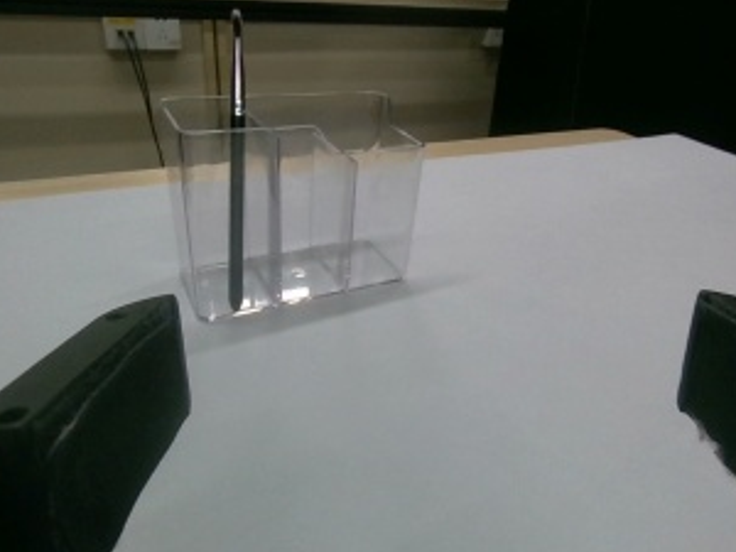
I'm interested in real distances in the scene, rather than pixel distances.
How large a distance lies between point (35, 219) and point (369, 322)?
0.805 feet

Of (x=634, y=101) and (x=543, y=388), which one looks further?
(x=634, y=101)

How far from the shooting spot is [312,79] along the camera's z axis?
1569 millimetres

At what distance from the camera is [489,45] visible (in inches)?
70.34

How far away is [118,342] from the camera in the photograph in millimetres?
74

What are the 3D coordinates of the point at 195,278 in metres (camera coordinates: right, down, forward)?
(-0.086, 0.001, 0.266)

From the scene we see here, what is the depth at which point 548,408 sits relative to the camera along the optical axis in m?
0.244

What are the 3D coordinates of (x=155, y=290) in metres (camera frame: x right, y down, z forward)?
(-0.120, 0.008, 0.304)

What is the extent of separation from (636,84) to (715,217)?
1000 mm

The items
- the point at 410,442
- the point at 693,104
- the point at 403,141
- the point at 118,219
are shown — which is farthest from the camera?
the point at 693,104

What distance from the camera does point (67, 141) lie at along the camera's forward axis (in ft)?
4.329

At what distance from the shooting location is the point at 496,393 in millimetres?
250

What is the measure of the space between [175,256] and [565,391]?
0.791 ft

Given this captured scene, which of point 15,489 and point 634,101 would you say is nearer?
point 15,489

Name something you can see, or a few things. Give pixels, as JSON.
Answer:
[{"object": "clear plastic organiser", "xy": [298, 212]}]

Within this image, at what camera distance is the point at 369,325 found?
29.0 cm

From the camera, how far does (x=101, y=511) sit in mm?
66

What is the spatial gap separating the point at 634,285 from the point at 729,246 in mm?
128
